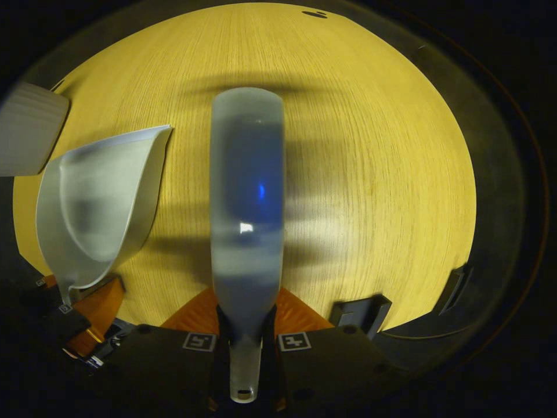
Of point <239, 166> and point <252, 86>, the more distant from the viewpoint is point <252, 86>.
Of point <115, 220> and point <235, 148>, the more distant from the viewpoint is point <115, 220>.
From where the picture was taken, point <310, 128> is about 4.9 in away.
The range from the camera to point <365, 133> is 5.0 in.
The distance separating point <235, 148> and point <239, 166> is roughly 0.4 in.
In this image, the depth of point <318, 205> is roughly 5.0 in.
